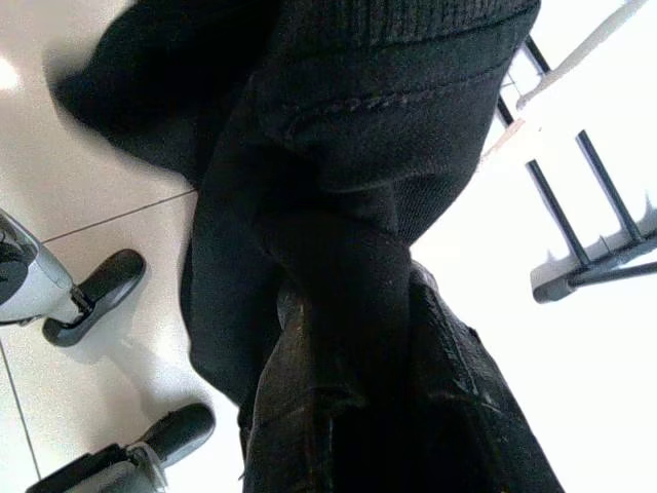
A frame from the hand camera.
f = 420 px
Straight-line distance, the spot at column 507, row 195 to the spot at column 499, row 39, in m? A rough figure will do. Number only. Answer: 0.71
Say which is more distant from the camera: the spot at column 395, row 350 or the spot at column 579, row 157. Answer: spot at column 579, row 157
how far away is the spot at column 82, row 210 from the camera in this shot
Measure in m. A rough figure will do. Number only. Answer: 0.68
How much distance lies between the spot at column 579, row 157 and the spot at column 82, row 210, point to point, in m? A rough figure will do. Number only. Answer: 0.86
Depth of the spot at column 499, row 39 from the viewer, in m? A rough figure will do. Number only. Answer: 0.06
